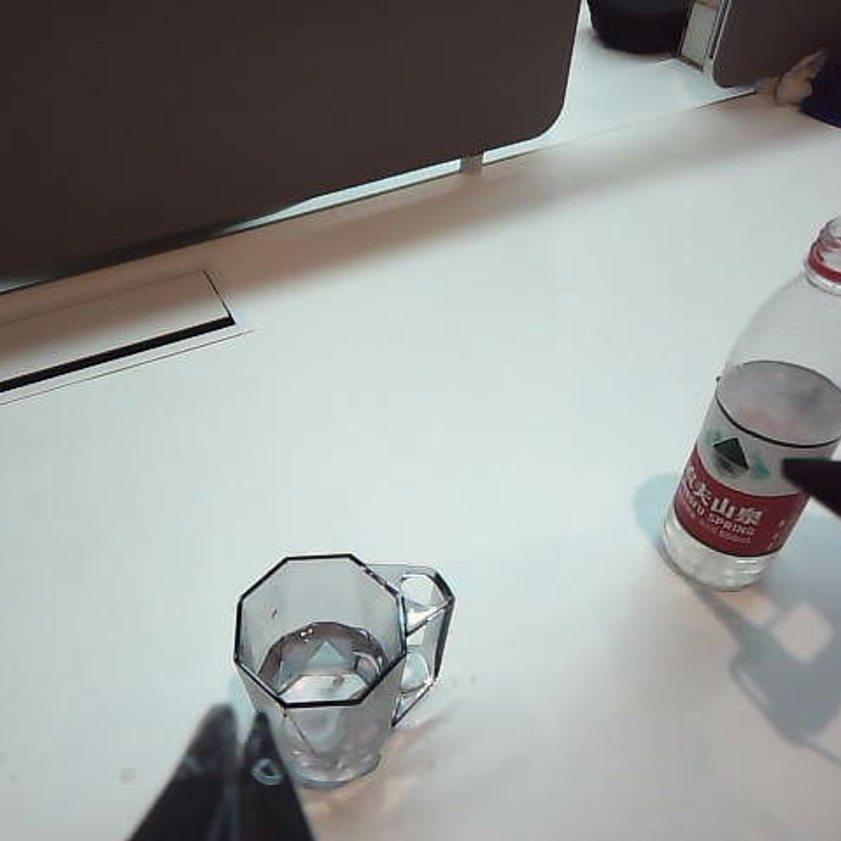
**Question:** A list of the two items meant to run from right to left was accidentally written left to right. Which item heads that mistaken list, the mug or the bottle at (789, 393)?
**Answer:** The mug.

**Question:** To push the bottle at (789, 393) closer to the mug, which way in the camera image should the gripper shove it, right or left?
**Answer:** Left.

**Question:** Rejecting the object shown higher in the frame, which of the bottle at (789, 393) or the mug would be chosen?
**Answer:** The mug.

